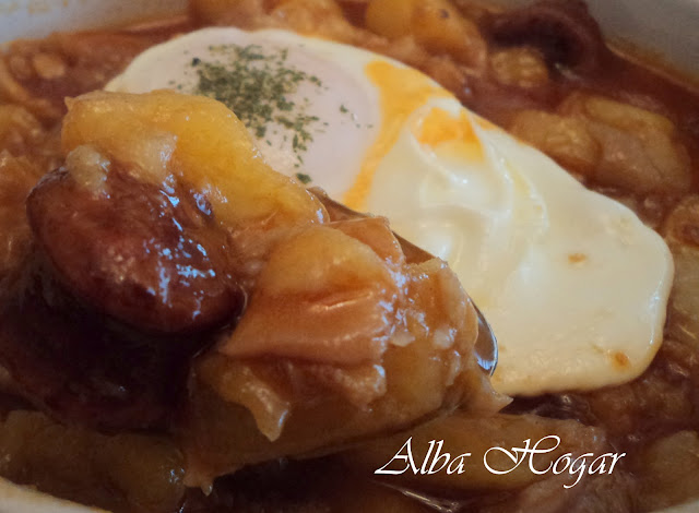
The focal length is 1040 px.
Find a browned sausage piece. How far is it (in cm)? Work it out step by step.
Position in the image: (137, 250)
Edges: (30, 195), (241, 307)
Size in pixels = √((241 - 30)² + (307 - 195)²) = 239 px
Actual size ≈ 2.8 cm
Distance from the camera = focal length · actual size / size in pixels = 1040 · 2.8 / 239 = 12.2 cm
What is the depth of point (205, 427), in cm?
12.6
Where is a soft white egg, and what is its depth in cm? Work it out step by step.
Position in the image: (445, 199)
Edges: (196, 33), (659, 343)
Size in pixels = √((659 - 196)² + (343 - 33)²) = 557 px
Actual size ≈ 9.5 cm
Distance from the camera = focal length · actual size / size in pixels = 1040 · 9.5 / 557 = 17.7 cm
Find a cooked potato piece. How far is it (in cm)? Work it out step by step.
Position in the image: (332, 353)
Edges: (179, 433), (459, 287)
Size in pixels = √((459 - 179)² + (433 - 287)²) = 316 px
Actual size ≈ 3.7 cm
Distance from the camera = focal length · actual size / size in pixels = 1040 · 3.7 / 316 = 12.2 cm
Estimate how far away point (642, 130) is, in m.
0.200
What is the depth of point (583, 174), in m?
0.195
